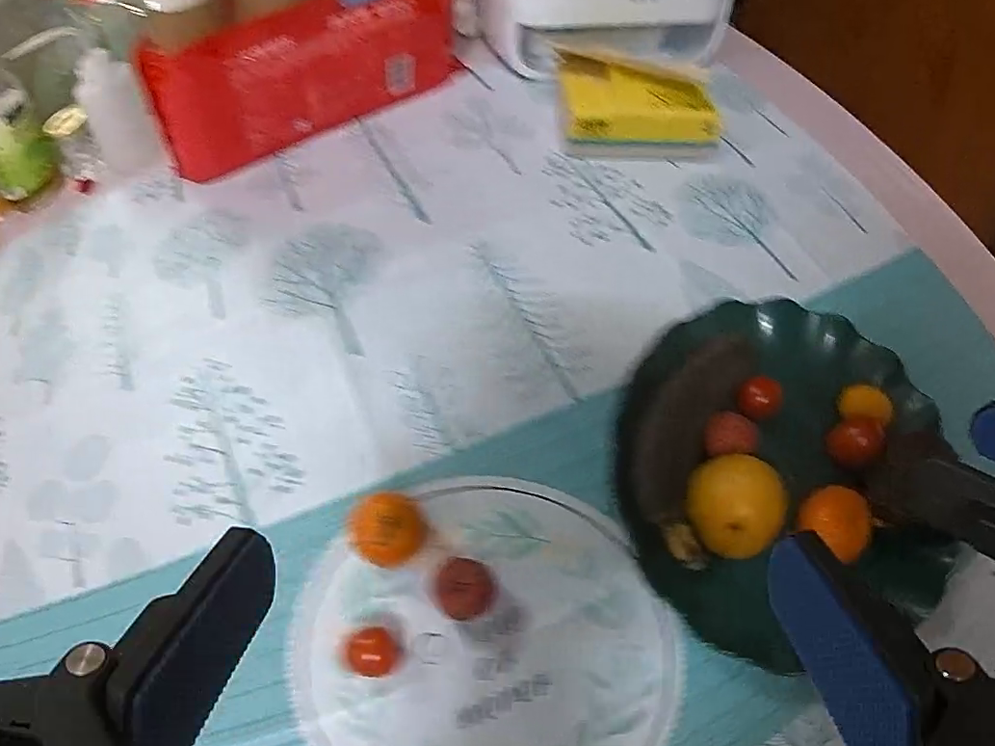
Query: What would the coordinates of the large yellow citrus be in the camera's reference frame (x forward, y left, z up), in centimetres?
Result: [27.3, -10.9, -6.8]
